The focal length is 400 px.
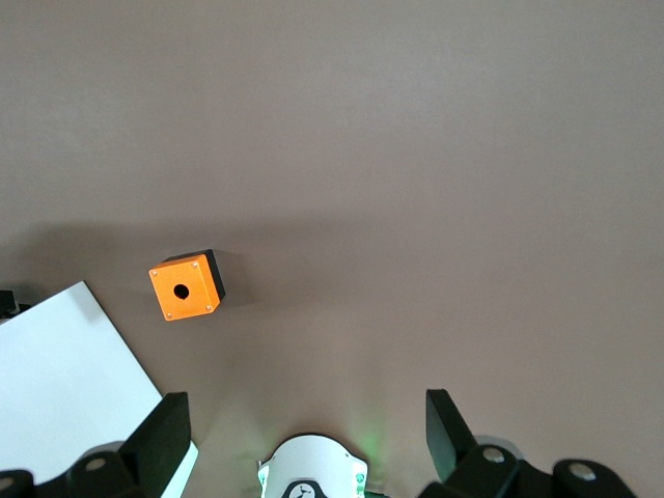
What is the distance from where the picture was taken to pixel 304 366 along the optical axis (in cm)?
64.3

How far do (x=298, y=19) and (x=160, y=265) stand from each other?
37.7cm

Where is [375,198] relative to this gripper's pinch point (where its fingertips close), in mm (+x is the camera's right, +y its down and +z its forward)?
(68, -133, 406)

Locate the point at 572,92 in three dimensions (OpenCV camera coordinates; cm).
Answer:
(31.4, -20.9, 52.6)

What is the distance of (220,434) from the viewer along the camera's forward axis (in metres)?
0.68

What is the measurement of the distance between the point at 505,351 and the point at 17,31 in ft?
2.70

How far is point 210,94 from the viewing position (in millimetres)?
540

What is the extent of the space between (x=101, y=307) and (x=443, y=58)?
0.62 m

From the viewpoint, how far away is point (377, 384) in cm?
64.8

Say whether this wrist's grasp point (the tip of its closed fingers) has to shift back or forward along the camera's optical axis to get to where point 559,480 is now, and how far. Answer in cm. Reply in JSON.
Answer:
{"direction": "back", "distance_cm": 6.9}

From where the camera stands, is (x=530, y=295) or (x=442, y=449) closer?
(x=442, y=449)

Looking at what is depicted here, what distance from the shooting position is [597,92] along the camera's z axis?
1.721 feet

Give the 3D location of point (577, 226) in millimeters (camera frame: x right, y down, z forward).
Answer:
(349, -34, 572)

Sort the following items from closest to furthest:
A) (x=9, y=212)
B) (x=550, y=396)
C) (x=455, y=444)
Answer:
(x=455, y=444)
(x=9, y=212)
(x=550, y=396)

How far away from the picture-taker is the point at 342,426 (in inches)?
26.43

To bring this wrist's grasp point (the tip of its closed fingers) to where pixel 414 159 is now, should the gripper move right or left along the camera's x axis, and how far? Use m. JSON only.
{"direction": "right", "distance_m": 0.121}

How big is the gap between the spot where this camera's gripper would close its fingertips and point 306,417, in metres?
0.55

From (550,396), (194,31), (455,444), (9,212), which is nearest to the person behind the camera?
(455,444)

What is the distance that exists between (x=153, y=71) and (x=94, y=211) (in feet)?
0.72

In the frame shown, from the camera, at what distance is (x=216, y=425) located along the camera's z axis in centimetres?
67.8

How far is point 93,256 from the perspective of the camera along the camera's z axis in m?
0.60

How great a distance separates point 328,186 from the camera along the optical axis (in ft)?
1.86

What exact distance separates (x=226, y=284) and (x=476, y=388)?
0.43 metres

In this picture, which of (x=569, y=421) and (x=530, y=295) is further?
(x=569, y=421)

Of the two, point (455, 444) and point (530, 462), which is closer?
point (455, 444)

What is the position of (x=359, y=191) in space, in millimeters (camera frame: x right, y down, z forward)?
(35, -84, 568)

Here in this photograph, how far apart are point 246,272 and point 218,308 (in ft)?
0.25
